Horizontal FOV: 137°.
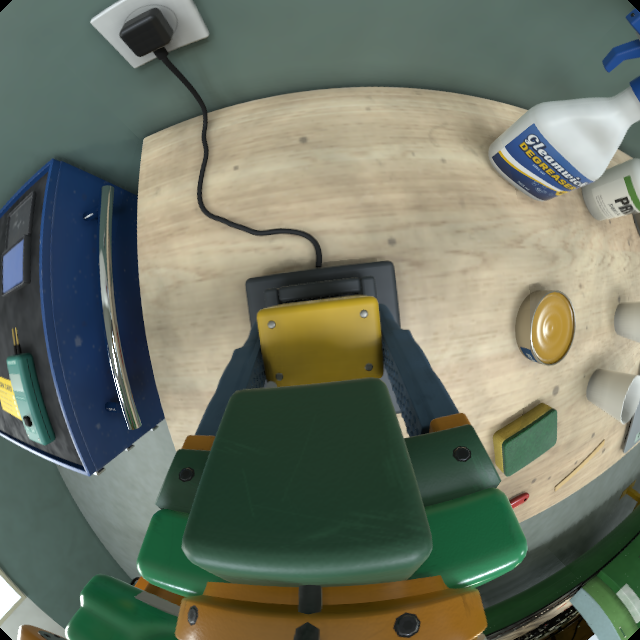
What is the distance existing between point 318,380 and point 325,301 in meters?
0.038

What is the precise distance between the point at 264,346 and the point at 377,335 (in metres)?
0.055

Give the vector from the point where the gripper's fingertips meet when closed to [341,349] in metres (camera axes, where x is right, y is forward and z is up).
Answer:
(0.009, -0.042, -0.013)

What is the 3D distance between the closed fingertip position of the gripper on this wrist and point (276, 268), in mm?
119

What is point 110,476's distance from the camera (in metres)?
1.343

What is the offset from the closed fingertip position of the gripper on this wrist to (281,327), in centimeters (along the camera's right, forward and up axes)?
(-1.9, -4.2, -0.2)

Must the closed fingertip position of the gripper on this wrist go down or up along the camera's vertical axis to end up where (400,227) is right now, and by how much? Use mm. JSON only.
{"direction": "up", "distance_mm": 97}

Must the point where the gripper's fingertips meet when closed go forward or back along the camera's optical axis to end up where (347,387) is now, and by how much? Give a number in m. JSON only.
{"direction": "back", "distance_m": 0.121}

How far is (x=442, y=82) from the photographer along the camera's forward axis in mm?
220

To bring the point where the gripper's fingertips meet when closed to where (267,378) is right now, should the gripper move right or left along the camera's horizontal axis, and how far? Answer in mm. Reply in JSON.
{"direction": "left", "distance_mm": 27}

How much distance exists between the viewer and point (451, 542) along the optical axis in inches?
1.28

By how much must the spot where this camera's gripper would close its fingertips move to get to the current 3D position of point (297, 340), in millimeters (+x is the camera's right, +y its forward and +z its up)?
(-12, -42, -8)

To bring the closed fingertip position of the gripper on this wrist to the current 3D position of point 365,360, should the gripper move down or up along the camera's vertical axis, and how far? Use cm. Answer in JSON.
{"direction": "down", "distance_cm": 1.8}

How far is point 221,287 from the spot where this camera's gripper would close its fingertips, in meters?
0.150

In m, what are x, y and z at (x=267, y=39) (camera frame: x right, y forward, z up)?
(-0.051, 0.153, 0.272)

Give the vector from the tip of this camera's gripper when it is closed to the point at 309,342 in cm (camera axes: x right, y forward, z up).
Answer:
(-0.6, -4.2, -0.9)

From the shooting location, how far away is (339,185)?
0.836ft

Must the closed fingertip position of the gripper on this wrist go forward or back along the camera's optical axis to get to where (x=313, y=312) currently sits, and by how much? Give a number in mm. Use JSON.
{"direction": "back", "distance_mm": 44}

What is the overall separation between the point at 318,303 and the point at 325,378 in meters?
0.036

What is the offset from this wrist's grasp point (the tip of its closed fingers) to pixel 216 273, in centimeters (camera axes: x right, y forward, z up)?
(-11.1, 9.9, 5.1)
